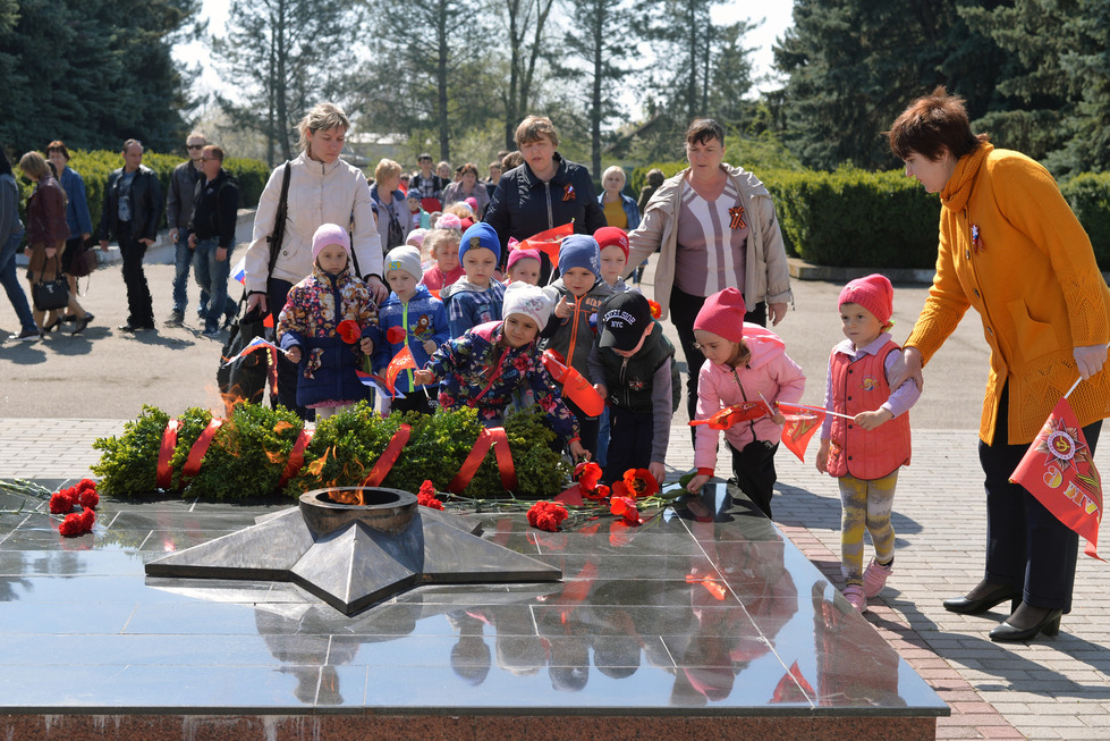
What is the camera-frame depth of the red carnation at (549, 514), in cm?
479.7
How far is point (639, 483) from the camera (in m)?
5.27
